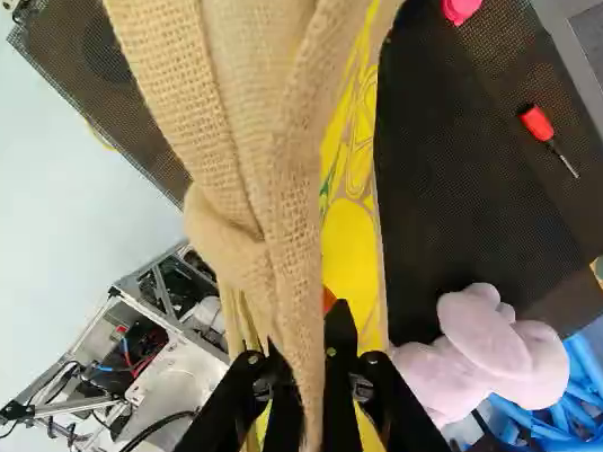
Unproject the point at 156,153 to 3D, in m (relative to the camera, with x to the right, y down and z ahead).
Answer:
(-0.239, -0.118, 0.460)

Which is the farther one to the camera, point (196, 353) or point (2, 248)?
point (2, 248)

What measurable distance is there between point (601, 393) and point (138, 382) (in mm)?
1873

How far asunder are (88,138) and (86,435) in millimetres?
1019

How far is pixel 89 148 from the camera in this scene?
1.089m

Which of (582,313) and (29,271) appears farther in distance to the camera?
(29,271)

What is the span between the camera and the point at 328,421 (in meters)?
0.092

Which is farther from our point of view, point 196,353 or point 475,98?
point 196,353

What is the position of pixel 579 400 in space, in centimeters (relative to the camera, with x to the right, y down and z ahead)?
(142.5, 89.1, 121.7)

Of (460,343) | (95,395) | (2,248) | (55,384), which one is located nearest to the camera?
(460,343)

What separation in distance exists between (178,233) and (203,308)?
52.1cm

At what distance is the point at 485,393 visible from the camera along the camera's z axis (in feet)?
1.310

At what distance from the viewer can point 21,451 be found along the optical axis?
1440 millimetres

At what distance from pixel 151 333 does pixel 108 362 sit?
138 mm

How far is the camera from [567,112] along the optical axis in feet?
1.409

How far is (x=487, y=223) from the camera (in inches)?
18.70

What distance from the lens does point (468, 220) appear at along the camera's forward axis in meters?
0.474

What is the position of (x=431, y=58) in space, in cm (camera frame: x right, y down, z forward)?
(19.7, -25.4, 41.6)

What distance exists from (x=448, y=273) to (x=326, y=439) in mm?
492

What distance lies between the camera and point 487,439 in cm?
95.1

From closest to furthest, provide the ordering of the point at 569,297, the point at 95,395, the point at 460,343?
the point at 460,343 → the point at 569,297 → the point at 95,395

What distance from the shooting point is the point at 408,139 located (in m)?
0.444

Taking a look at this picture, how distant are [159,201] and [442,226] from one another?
3.519 feet
